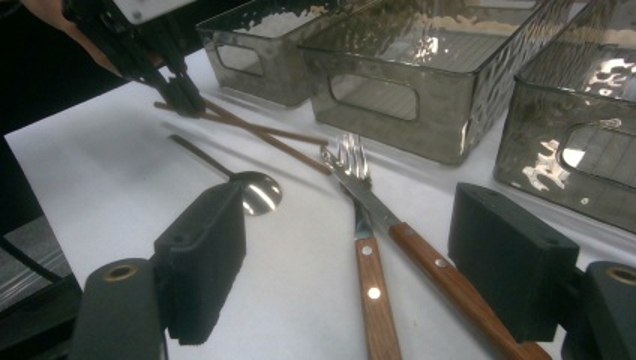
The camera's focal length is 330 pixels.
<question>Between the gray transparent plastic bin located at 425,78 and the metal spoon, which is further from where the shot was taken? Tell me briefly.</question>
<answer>The more distant is the metal spoon.</answer>
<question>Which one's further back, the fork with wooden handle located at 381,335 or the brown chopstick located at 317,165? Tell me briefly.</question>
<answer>The brown chopstick.</answer>
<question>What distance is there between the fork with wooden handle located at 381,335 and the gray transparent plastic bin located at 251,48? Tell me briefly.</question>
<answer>About 29.4 centimeters apart.</answer>
